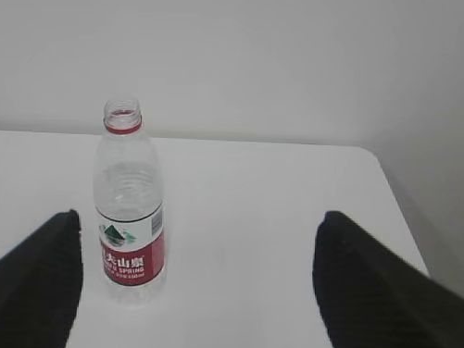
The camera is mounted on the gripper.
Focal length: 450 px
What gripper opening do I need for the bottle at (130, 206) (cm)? 5.9 cm
